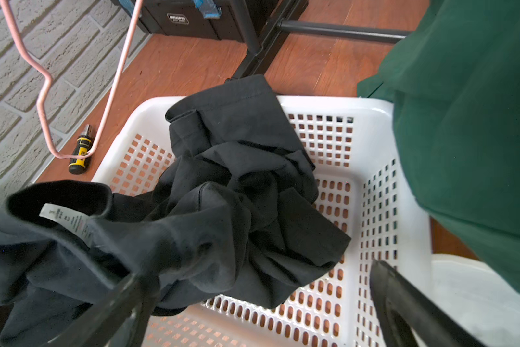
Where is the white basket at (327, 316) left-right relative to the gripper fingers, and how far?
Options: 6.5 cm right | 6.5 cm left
6.5 cm right
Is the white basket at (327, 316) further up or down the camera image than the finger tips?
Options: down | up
down
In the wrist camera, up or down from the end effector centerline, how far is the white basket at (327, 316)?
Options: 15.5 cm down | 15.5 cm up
15.5 cm down
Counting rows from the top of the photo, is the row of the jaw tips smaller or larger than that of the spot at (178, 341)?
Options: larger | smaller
smaller
